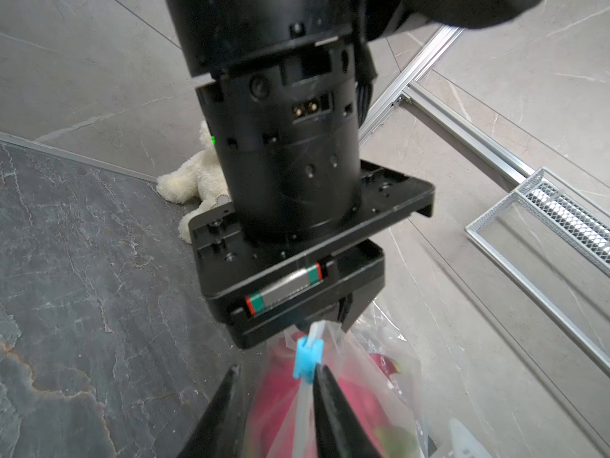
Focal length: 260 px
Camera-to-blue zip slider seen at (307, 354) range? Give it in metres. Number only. 0.097
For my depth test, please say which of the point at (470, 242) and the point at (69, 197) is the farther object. point at (470, 242)
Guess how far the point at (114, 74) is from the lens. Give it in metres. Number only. 0.338
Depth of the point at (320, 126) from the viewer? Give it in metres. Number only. 0.084
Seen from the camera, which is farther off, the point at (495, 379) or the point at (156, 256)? point at (495, 379)
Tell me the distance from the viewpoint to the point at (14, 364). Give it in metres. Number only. 0.167
